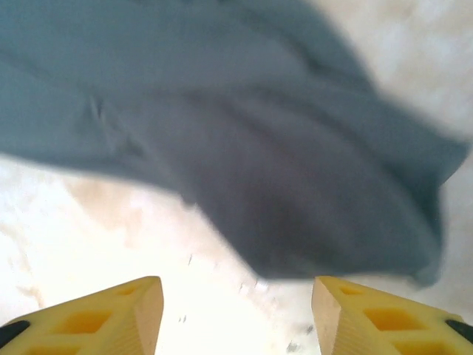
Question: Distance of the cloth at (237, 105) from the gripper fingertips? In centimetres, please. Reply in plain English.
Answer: The straight-line distance between the gripper tips and the cloth at (237, 105) is 14.2 centimetres.

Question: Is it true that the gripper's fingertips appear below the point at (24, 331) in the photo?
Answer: No.

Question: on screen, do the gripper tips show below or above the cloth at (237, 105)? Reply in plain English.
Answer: In the photo, the gripper tips are below the cloth at (237, 105).

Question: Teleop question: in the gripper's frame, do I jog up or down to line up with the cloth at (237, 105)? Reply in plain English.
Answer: For pointing at the cloth at (237, 105), the required vertical shift in the end effector's frame is up.

